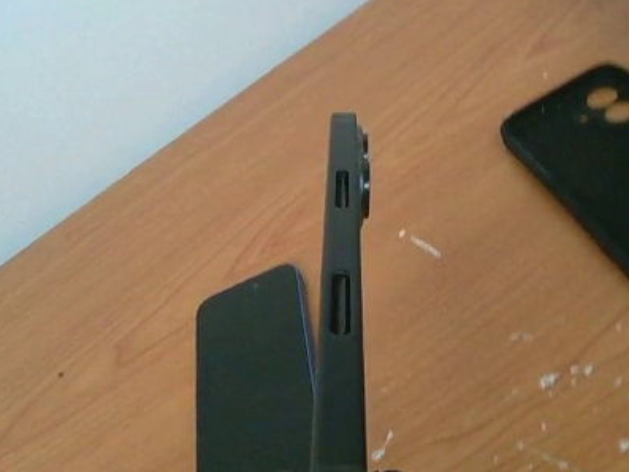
- distance from camera to pixel (495, 208): 33.5 cm
- depth of pixel (398, 200): 37.3 cm
- pixel (149, 48)–pixel (311, 37) distance: 14.1 cm
- pixel (149, 48) depth value: 51.3 cm
- pixel (45, 384) z distance from camera: 41.6 cm
- sensor-to-pixel (311, 37) distance: 56.2 cm
- pixel (306, 306) or pixel (40, 59) in front: Pixel (306, 306)
